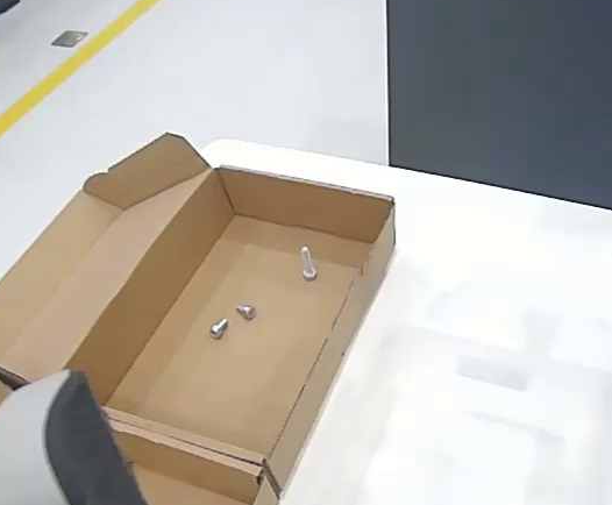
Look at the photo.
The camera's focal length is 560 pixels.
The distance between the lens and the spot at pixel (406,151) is 1.465 m.
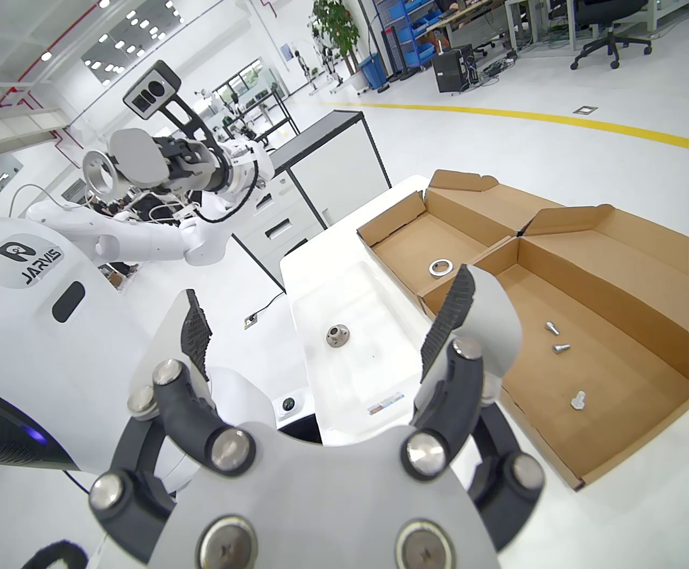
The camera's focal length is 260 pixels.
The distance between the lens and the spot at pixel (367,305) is 0.618 m.
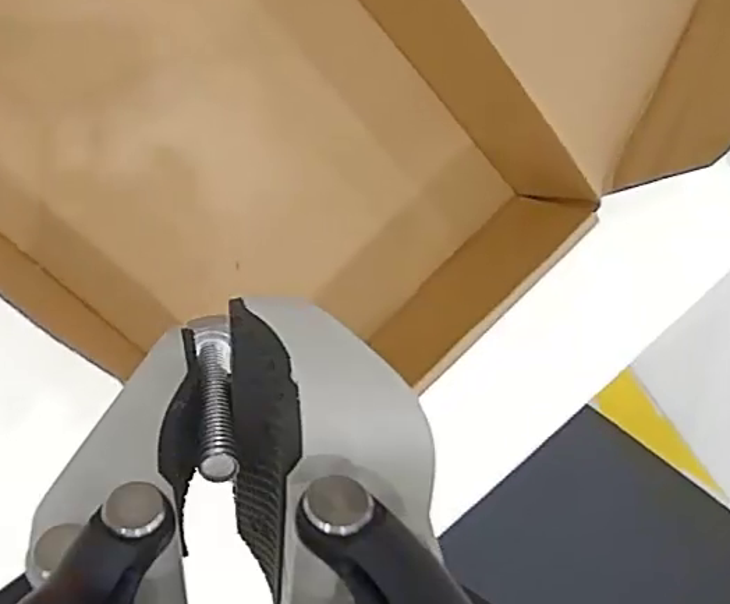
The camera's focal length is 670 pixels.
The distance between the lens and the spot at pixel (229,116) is 0.331 m.
